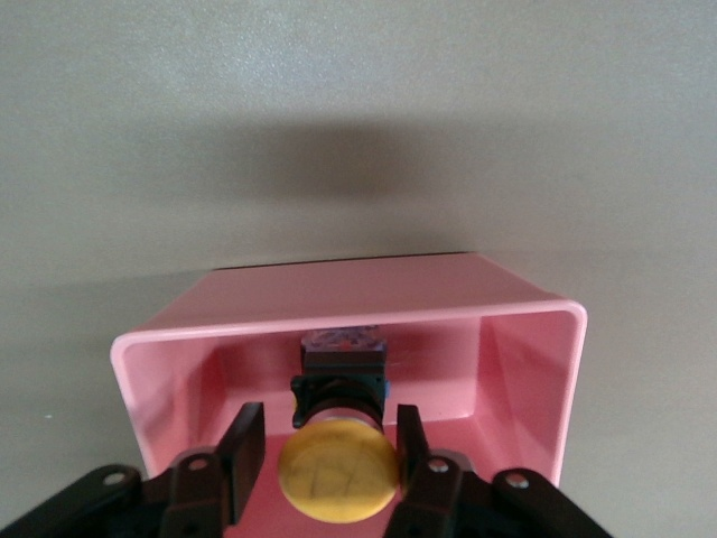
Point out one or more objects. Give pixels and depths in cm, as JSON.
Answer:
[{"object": "yellow button", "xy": [336, 478], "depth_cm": 13.2}, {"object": "pink bin", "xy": [515, 360], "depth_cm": 17.9}]

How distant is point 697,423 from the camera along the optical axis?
24.9 cm

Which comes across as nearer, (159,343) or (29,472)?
(159,343)

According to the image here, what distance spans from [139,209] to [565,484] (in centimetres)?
27.6

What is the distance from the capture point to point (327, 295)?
0.15 m

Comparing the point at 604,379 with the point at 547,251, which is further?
the point at 604,379

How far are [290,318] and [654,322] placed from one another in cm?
19.6

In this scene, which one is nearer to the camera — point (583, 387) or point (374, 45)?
point (374, 45)

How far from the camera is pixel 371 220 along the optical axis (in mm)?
190

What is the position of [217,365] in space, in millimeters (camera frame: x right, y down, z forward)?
(-67, 45, 203)

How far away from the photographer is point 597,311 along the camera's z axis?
216 millimetres

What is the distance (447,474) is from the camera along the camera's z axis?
11.1 cm

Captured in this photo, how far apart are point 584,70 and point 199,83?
15.3 cm

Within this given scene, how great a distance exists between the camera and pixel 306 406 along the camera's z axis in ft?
0.53

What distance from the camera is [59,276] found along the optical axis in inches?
7.36

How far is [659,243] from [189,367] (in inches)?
8.66

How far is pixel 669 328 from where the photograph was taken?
22.4 cm

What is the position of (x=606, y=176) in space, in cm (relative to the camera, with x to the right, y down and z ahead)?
(10.9, -4.2, 19.2)
